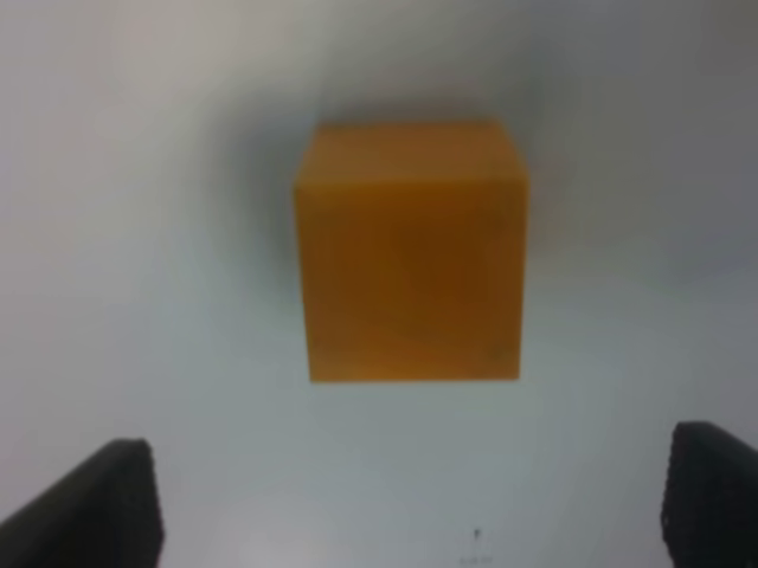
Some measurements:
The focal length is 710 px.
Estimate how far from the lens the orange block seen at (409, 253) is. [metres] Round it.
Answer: That's 0.12 m.
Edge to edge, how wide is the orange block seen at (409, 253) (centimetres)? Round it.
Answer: 4 cm or so.
